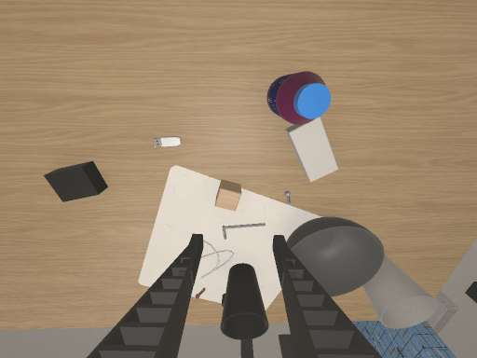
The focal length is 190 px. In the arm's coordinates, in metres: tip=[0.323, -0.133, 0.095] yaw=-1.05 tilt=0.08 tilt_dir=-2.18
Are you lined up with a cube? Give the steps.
Cube: pixel (228, 195)
Spot straight below the gripper: (235, 164)
Offset right in the image ≈ -0.011 m
Offset up in the image ≈ -0.037 m
Image right, in the arm's axes = (cos(yaw), sin(yaw)) = (cos(-1.05), sin(-1.05)) = (0.498, -0.867)
Image up, in the arm's axes = (-sin(yaw), cos(yaw)) = (0.867, 0.498)
Move = offset right * image right + offset up * image up = -0.011 * (0.498, -0.867) + (-0.037) * (0.867, 0.498) = (-0.038, -0.009) m
Goal = tip + move = (0.323, -0.133) + (-0.038, -0.009) = (0.285, -0.142) m
Length of the move = sqrt((-0.038)^2 + (-0.009)^2) = 0.039 m
Lined up (within 0.02 m)? 0.039 >= 0.02, so no
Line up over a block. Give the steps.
Block: pixel (312, 149)
Spot straight below the gripper: (235, 164)
Offset right in the image ≈ 0.112 m
Offset up in the image ≈ 0.034 m
Image right, in the arm's axes = (cos(yaw), sin(yaw)) = (cos(-1.05), sin(-1.05)) = (0.498, -0.867)
Image up, in the arm's axes = (-sin(yaw), cos(yaw)) = (0.867, 0.498)
Move = offset right * image right + offset up * image up = 0.112 * (0.498, -0.867) + 0.034 * (0.867, 0.498) = (0.085, -0.080) m
Goal = tip + move = (0.323, -0.133) + (0.085, -0.080) = (0.408, -0.213) m
Length of the move = sqrt(0.085^2 + (-0.080)^2) = 0.117 m
Lined up to begin with (within 0.02 m)? 0.117 >= 0.02, so no
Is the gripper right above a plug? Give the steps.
Plug: pixel (167, 141)
Spot straight below the gripper: (235, 164)
Offset right in the image ≈ -0.102 m
Offset up in the image ≈ 0.040 m
Image right, in the arm's axes = (cos(yaw), sin(yaw)) = (cos(-1.05), sin(-1.05)) = (0.498, -0.867)
Image up, in the arm's axes = (-sin(yaw), cos(yaw)) = (0.867, 0.498)
Move = offset right * image right + offset up * image up = -0.102 * (0.498, -0.867) + 0.040 * (0.867, 0.498) = (-0.016, 0.108) m
Goal = tip + move = (0.323, -0.133) + (-0.016, 0.108) = (0.307, -0.025) m
Length of the move = sqrt((-0.016)^2 + 0.108^2) = 0.109 m
Lined up (within 0.02 m)? 0.109 >= 0.02, so no
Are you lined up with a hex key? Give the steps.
Hex key: pixel (239, 226)
Spot straight below the gripper: (235, 164)
Offset right in the image ≈ 0.009 m
Offset up in the image ≈ -0.121 m
Image right, in the arm's axes = (cos(yaw), sin(yaw)) = (cos(-1.05), sin(-1.05)) = (0.498, -0.867)
Image up, in the arm's axes = (-sin(yaw), cos(yaw)) = (0.867, 0.498)
Move = offset right * image right + offset up * image up = 0.009 * (0.498, -0.867) + (-0.121) * (0.867, 0.498) = (-0.100, -0.068) m
Goal = tip + move = (0.323, -0.133) + (-0.100, -0.068) = (0.223, -0.201) m
Length of the move = sqrt((-0.100)^2 + (-0.068)^2) = 0.121 m
Lined up (within 0.02 m)? 0.121 >= 0.02, so no
